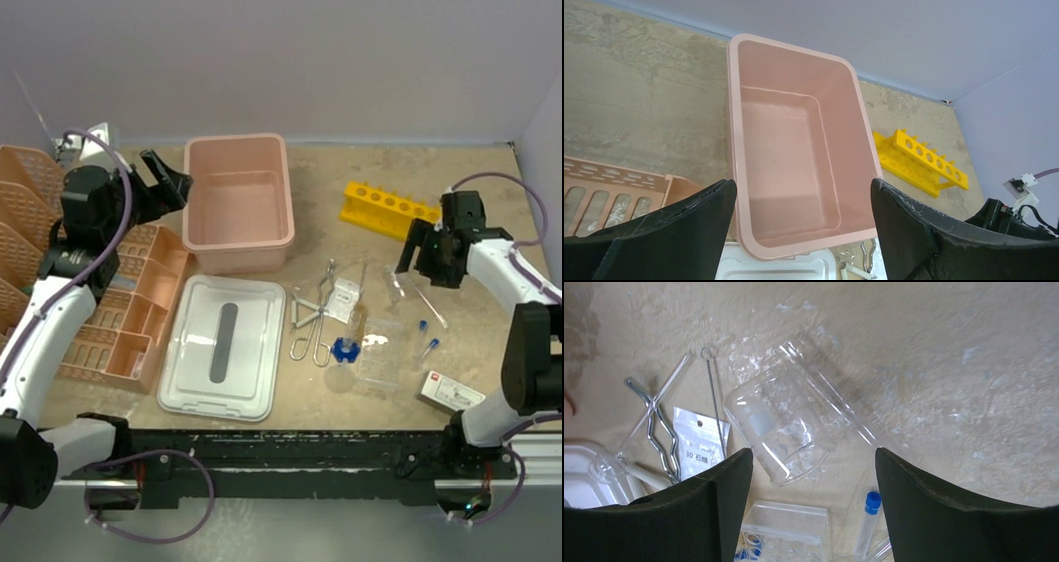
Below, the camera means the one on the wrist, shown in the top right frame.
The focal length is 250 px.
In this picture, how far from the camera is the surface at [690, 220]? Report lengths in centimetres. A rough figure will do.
9
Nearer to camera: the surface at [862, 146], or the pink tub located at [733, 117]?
pink tub located at [733, 117]
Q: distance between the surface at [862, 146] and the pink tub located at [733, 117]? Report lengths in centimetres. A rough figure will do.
20
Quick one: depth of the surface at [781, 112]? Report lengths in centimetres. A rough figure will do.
50
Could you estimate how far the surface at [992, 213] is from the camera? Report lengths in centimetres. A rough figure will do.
44
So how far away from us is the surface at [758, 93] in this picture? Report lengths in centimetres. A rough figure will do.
46
